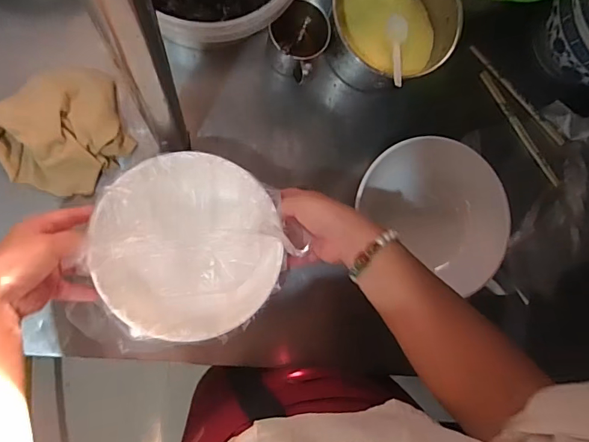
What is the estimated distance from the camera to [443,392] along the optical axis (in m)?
0.35

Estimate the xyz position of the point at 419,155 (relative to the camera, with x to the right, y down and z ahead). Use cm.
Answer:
(16.2, -8.5, 55.5)

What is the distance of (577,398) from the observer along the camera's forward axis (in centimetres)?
26.5

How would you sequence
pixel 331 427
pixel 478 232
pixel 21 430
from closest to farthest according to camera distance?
1. pixel 331 427
2. pixel 21 430
3. pixel 478 232

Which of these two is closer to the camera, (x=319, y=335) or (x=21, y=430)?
(x=21, y=430)

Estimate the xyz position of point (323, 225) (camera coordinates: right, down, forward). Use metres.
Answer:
(0.029, 0.004, 0.431)

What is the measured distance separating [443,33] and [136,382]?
1.16m

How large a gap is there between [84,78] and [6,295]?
0.886 feet

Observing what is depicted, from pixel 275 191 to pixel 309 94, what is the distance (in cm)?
17.3

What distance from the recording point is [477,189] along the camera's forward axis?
526 millimetres

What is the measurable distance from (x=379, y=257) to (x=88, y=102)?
1.206 feet

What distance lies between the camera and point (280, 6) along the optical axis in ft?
1.53

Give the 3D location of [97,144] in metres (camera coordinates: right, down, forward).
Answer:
(-0.222, -0.086, 0.487)

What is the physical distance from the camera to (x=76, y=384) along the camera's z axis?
3.944ft

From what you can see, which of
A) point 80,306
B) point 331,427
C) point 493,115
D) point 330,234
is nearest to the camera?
point 331,427

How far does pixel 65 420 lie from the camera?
1202 millimetres

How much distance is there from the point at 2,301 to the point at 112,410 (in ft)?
3.32

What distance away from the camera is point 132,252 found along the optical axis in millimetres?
403

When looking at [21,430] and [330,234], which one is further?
[330,234]

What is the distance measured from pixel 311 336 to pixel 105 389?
0.92 metres

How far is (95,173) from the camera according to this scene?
1.623ft

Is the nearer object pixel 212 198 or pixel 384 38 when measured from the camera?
pixel 212 198

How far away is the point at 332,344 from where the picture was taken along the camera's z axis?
545 millimetres
